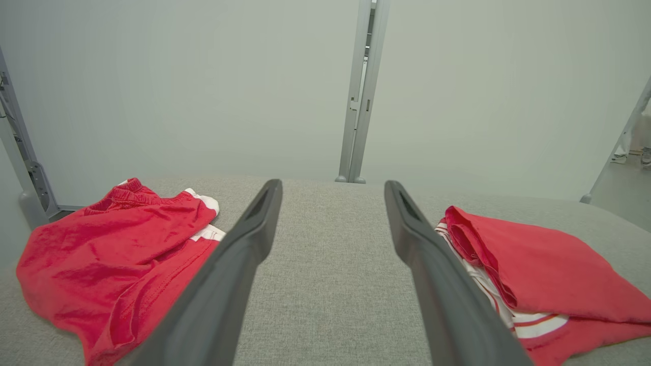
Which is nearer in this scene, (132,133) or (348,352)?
(348,352)

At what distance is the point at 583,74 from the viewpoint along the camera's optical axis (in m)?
0.75

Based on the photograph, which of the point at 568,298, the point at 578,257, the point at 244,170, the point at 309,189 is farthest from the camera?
the point at 244,170

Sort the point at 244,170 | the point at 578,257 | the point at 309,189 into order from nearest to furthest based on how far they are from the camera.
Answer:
the point at 578,257 < the point at 309,189 < the point at 244,170

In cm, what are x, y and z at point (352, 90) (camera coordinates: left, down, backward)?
(-8.2, -25.2, -73.9)

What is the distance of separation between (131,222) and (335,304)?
0.26 m

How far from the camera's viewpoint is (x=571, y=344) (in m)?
0.22

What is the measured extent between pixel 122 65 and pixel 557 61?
128.5 centimetres

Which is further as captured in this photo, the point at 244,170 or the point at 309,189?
the point at 244,170

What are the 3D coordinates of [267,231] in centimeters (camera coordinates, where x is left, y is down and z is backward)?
(1.9, 1.9, -8.3)

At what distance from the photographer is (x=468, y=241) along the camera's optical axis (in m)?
0.31

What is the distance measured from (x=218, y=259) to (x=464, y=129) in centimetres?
90.3

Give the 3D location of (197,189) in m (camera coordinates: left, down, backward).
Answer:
(0.228, 0.026, -0.439)

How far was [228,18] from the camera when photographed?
64.4cm

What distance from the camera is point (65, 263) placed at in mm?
225

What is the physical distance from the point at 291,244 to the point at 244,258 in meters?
0.26

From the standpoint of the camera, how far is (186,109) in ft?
2.41

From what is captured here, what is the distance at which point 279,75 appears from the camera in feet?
2.33

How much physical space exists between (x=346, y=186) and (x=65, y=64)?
2.817ft

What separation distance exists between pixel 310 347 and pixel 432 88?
0.76m

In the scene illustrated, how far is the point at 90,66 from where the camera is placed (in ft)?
2.19

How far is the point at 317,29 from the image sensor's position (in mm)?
667
